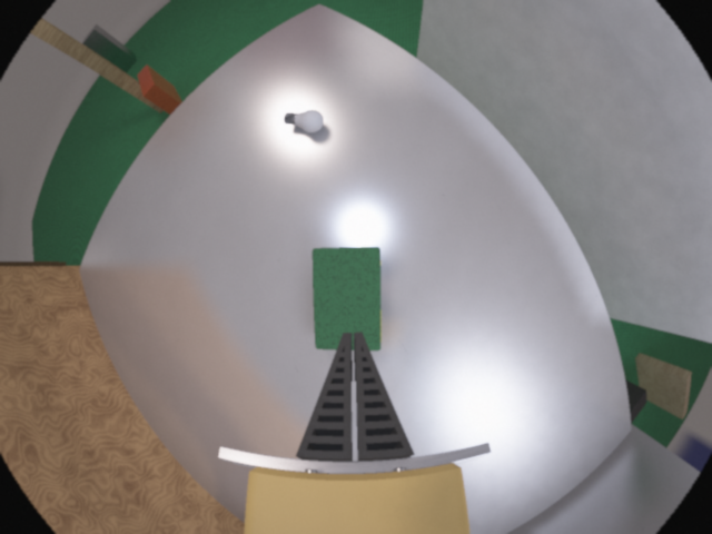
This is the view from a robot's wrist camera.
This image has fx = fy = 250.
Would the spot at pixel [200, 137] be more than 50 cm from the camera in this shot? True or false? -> False.
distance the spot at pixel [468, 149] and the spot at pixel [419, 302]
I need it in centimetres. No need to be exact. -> 20 cm.
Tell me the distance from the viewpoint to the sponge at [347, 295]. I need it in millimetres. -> 254 mm.
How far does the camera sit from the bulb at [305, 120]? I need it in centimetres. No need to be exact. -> 25 cm.
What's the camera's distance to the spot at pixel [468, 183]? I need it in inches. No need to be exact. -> 10 in.
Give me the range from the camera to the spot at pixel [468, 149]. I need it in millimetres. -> 262 mm.
